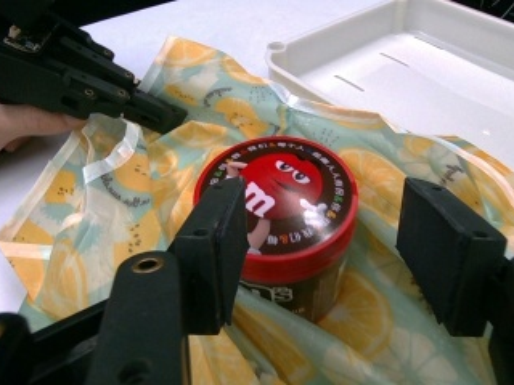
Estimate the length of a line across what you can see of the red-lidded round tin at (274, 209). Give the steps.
Actual size ~ 6.8 cm
Edges: (253, 291), (293, 138)
Apparent size = sqrt((293 - 253)**2 + (291 - 138)**2) = 158 px
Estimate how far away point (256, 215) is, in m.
0.129
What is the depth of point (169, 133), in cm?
24.1
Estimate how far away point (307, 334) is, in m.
0.137
